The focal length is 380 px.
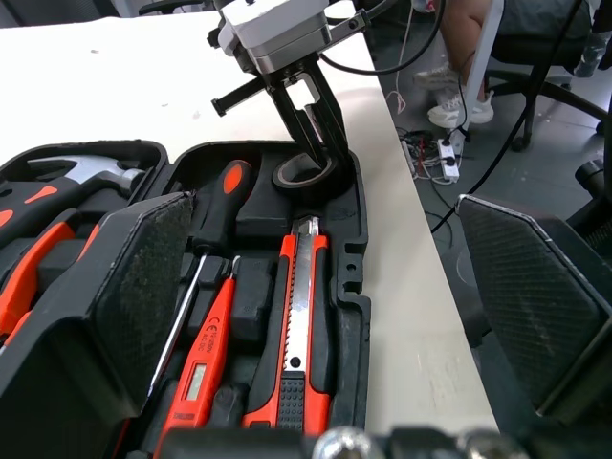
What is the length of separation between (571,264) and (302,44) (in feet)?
0.65

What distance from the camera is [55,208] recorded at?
0.27 m

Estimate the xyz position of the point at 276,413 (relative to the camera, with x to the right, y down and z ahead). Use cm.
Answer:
(-1.3, 8.2, 16.7)

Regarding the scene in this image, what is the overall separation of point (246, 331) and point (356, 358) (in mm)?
60

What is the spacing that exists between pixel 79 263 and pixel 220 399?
13.9 centimetres

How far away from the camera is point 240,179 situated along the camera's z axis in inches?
10.73

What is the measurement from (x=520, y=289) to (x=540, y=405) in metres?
0.02

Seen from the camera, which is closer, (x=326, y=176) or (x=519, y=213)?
(x=519, y=213)

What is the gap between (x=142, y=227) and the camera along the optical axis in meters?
0.07

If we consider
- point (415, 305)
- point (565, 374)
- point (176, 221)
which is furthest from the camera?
point (415, 305)

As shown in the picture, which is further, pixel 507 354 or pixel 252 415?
pixel 252 415

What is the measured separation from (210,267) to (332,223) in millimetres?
85

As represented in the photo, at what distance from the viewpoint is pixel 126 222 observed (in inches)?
2.76

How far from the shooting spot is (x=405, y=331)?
21.6 cm

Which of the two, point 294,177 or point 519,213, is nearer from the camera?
point 519,213

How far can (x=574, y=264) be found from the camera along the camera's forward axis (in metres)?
0.06

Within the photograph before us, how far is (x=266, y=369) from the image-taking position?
0.601ft

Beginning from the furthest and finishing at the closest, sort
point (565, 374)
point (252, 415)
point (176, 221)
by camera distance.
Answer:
point (252, 415) → point (176, 221) → point (565, 374)

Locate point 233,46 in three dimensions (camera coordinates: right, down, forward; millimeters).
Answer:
(-48, -121, 246)

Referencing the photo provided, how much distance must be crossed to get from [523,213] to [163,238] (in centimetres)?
7.3

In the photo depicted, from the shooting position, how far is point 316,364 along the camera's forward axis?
0.18m

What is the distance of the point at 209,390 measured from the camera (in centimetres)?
17.7

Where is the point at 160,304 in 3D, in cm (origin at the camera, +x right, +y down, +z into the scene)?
(-3.0, 1.5, 7.6)
